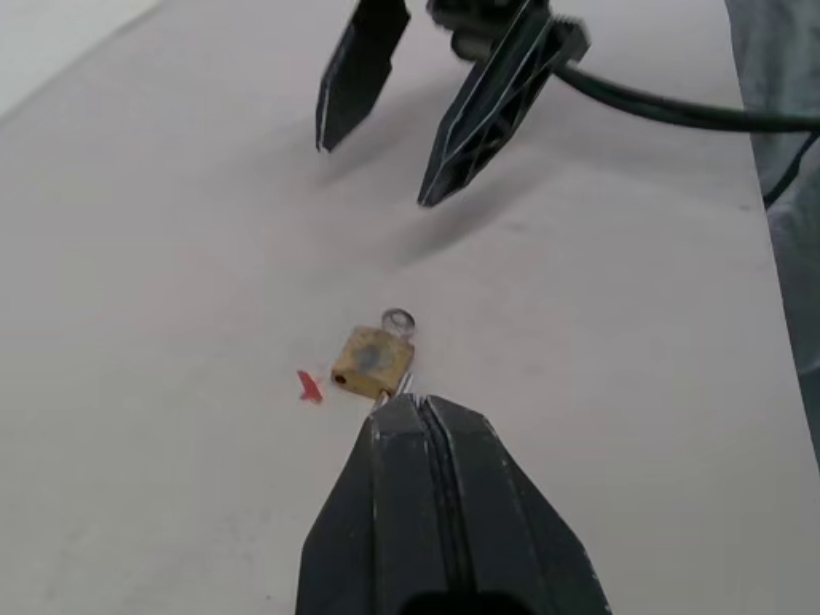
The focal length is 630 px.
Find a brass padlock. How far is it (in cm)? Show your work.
Location: (375, 358)
Endpoints: (350, 336), (408, 368)
Span in the image = √((408 − 350)² + (368 − 336)²) = 66 px
True span ≈ 2.3 cm
Depth = focal length × true span ÷ span in the image = 630 × 2.3 ÷ 66 = 22.0 cm
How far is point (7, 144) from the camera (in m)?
0.300
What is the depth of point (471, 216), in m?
0.264
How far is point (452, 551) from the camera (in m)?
0.063
